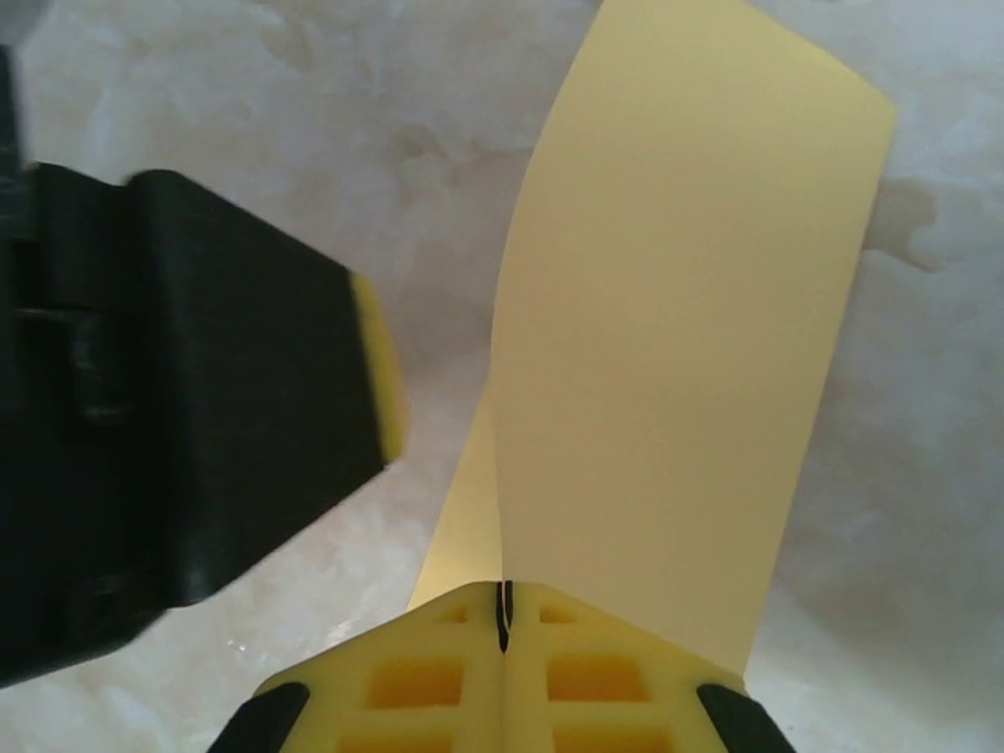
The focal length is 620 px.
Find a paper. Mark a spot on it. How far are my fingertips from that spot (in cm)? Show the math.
Where the fingertips would meet: pixel (506, 616), depth: about 9.3 cm
Paper: pixel (706, 171), depth: about 19.3 cm
Ahead = object depth - fingertip depth = 19.3 - 9.3 = 10.0 cm
Right of the fingertips: about 6.4 cm
Down from the fingertips: about -10.2 cm
Total distance = sqrt(ahead^2 + right^2 + down^2) = sqrt(10.0^2 + 6.4^2 + (-10.2)^2) = 15.7 cm
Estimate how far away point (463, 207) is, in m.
0.206
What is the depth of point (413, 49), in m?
0.219
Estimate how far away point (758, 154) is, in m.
0.191
